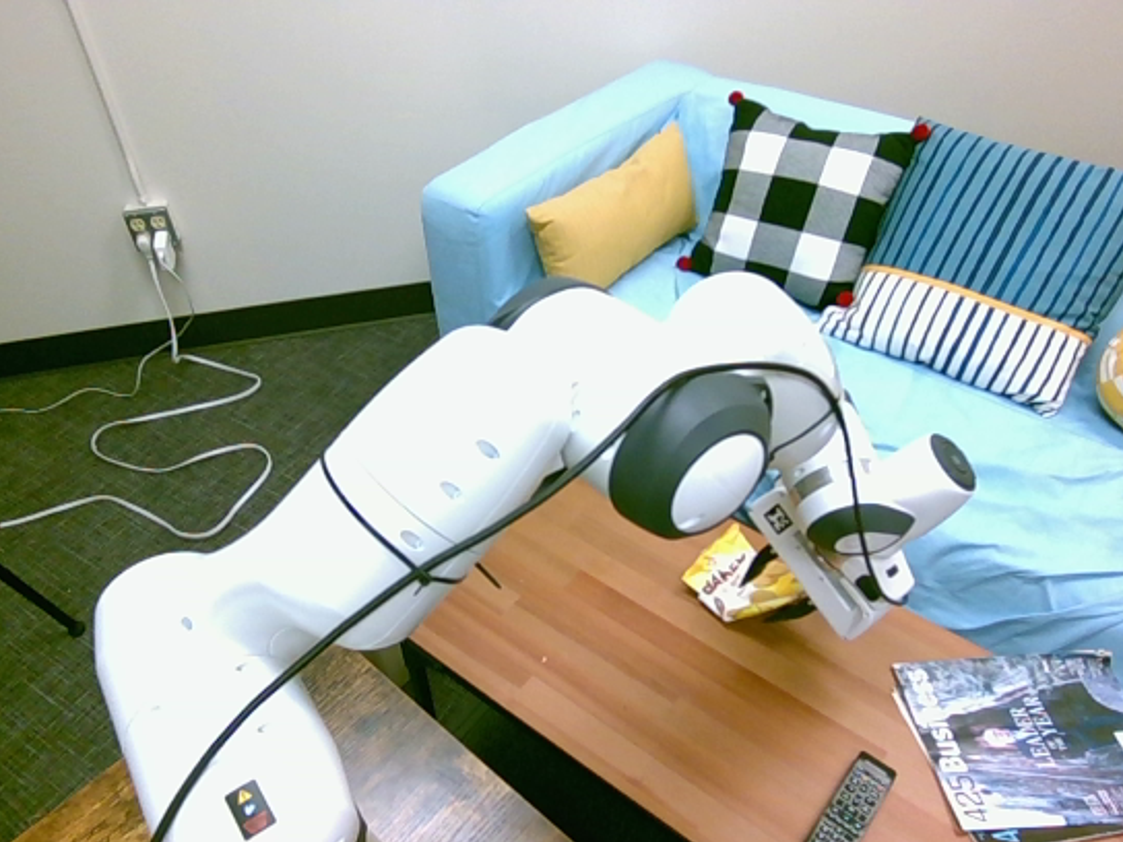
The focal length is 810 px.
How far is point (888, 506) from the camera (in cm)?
77.2
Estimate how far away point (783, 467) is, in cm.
62.4
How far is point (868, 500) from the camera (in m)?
0.765
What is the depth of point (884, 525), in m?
0.773
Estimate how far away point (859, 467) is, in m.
0.781
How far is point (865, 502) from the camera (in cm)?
76.5
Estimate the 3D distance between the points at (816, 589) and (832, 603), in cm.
2.5
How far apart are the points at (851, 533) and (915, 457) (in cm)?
9.9
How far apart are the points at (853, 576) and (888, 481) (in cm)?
15.6
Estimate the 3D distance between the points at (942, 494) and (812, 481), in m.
0.122
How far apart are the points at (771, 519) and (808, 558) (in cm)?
6.5
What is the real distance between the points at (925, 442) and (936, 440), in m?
0.010
